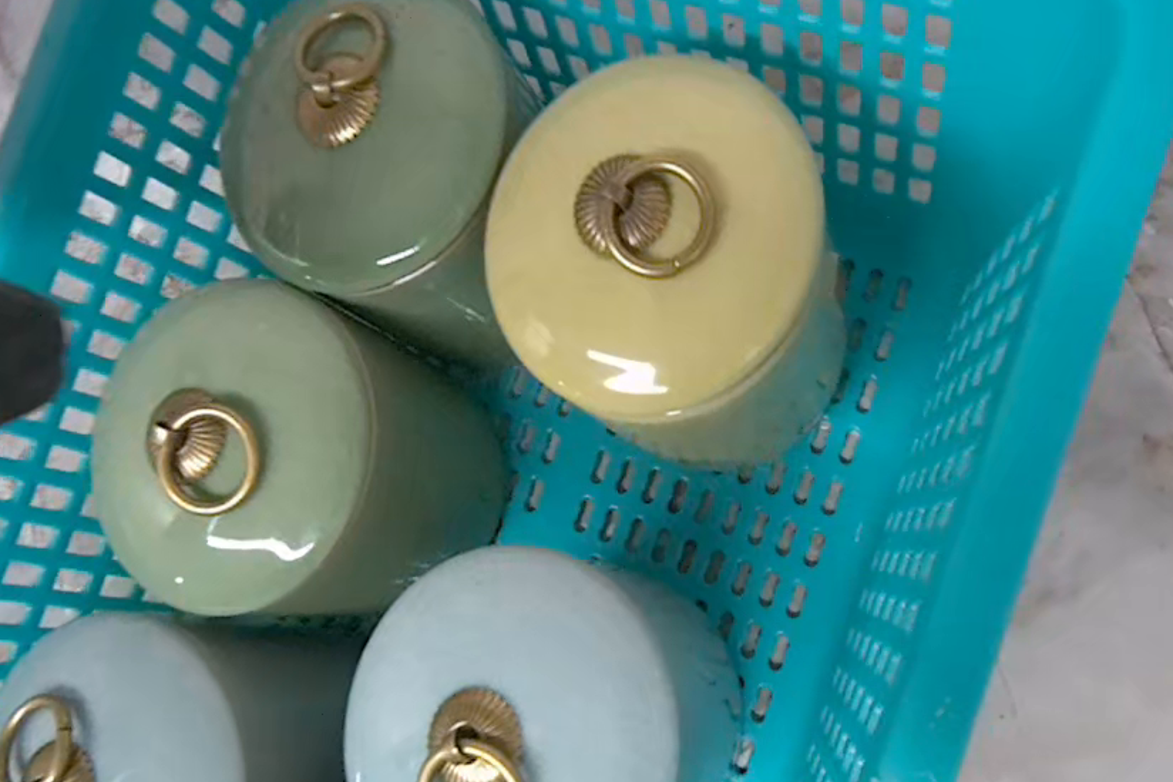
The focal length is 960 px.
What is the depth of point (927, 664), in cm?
17.5
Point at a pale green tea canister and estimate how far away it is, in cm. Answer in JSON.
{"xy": [296, 463], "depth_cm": 22.6}
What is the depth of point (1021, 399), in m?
0.175
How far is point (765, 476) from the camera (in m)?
0.292
